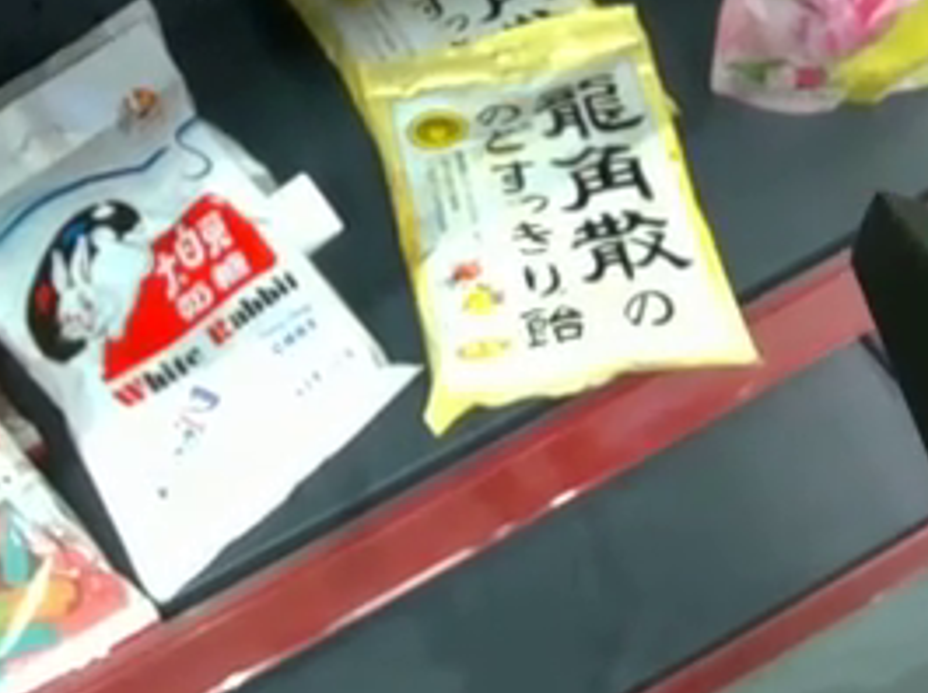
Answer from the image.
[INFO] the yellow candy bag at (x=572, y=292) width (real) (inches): 4.8
